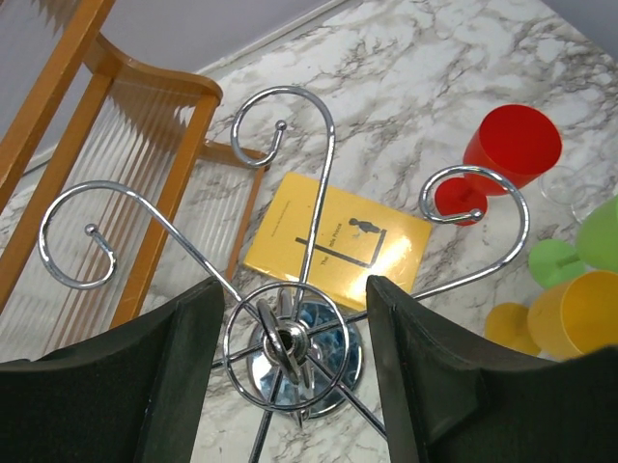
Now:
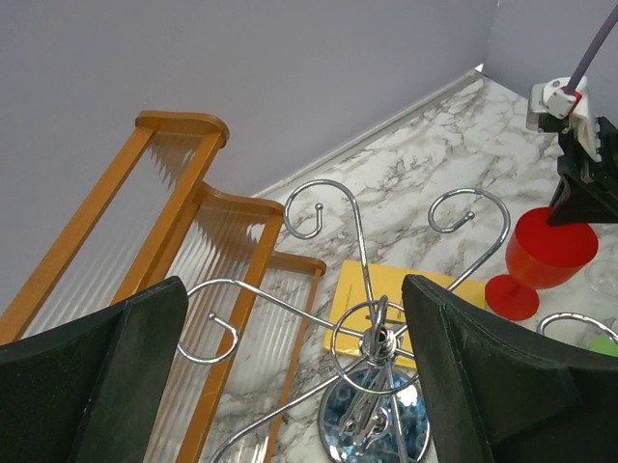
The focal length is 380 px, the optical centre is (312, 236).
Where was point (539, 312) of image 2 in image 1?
[486, 216]
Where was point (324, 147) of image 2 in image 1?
[275, 19]
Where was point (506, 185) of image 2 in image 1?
[474, 79]
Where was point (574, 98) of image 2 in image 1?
moved
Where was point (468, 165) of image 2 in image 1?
[436, 53]
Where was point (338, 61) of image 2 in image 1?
out of view
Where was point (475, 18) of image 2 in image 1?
out of view
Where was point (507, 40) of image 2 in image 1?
out of view
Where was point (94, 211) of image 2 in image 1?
out of view
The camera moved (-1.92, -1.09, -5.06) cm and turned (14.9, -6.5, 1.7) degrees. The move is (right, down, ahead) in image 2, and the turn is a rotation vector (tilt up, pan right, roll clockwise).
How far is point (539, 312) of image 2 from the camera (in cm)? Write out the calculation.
Match in image 1: (486, 216)
Lens distortion: small
Corrected for the turn = (486, 216) rotated by (-14.9, 6.5, -1.7) degrees = (546, 312)
Disparity in x = 546 - 539 = 7 px, too small to triangulate
Depth by eye ~ 54.1 cm
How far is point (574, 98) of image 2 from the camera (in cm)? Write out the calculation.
Match in image 1: it moved, so can't triangulate
Depth by eye ~ 32.0 cm
